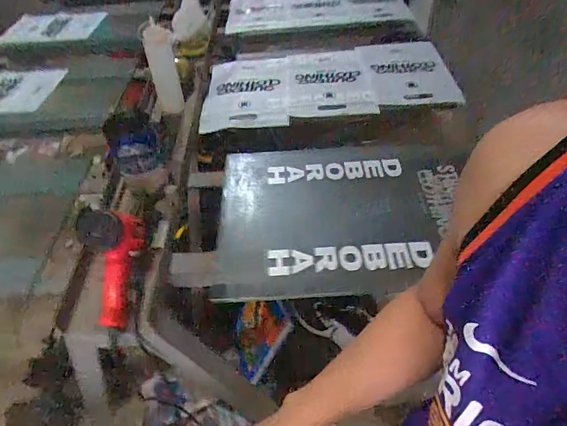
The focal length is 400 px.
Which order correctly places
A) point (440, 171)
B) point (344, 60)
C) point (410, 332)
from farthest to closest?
1. point (344, 60)
2. point (440, 171)
3. point (410, 332)

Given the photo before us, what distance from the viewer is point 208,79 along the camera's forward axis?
1128 millimetres

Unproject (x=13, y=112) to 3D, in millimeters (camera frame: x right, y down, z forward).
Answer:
(-809, -300, 1201)

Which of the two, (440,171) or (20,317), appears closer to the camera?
(440,171)

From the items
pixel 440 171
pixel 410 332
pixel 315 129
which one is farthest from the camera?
pixel 315 129

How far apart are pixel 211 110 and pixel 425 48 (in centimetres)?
71.9

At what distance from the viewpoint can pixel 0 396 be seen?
4.596 feet

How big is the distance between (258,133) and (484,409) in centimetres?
86.6

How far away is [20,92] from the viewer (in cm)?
124.6

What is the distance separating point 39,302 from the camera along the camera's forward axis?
5.188 feet

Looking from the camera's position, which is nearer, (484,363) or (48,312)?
(484,363)

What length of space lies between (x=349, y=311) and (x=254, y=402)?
1.173 feet

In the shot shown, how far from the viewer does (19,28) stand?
1.419 metres

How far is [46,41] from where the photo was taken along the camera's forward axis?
1.471m

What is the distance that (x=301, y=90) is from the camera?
116.1cm

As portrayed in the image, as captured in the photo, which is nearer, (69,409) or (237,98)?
(237,98)

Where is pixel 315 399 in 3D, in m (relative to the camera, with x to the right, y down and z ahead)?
(0.036, 0.212, 0.458)

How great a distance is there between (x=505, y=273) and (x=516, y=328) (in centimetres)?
3.4

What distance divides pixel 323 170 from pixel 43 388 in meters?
1.156

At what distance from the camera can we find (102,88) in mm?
1272

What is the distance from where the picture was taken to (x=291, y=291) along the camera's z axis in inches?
28.39

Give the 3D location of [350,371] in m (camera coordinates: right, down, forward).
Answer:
(0.077, 0.181, 0.460)

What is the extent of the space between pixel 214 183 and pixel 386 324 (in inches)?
22.09
